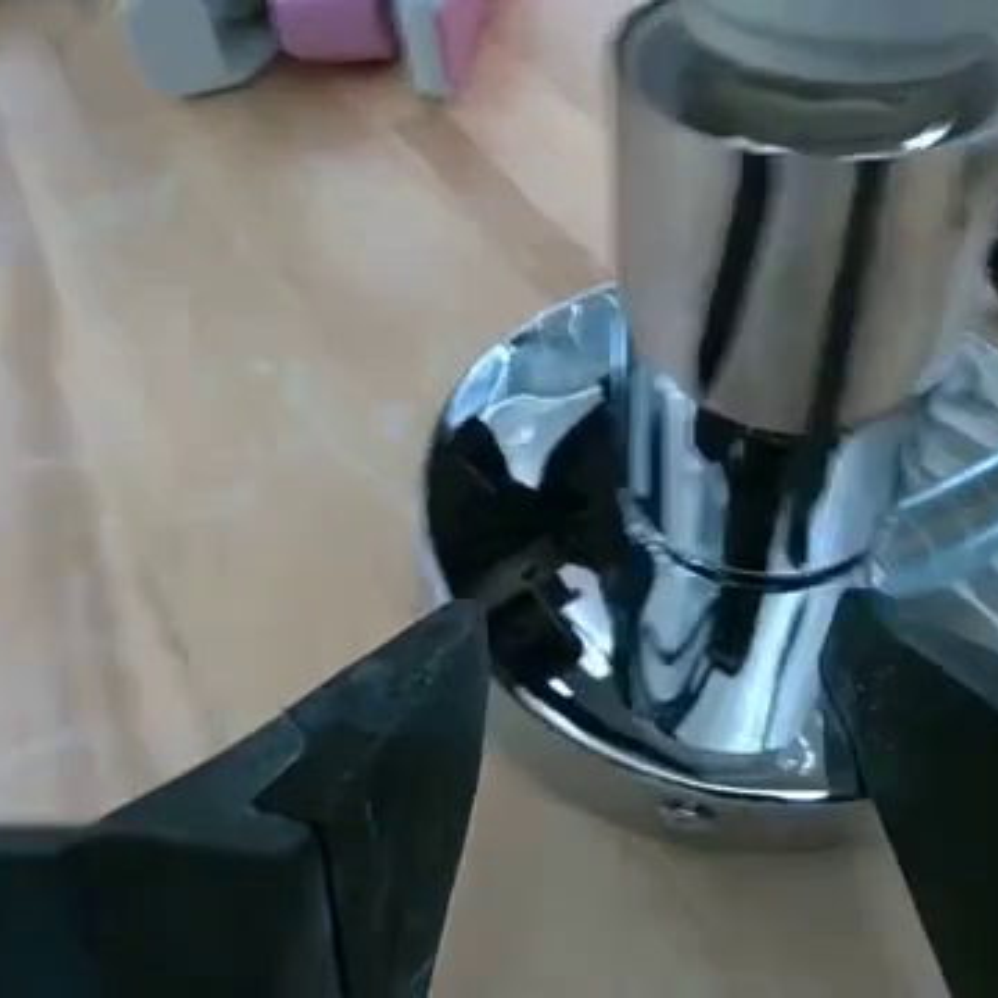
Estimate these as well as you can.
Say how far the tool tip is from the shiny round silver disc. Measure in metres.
0.029
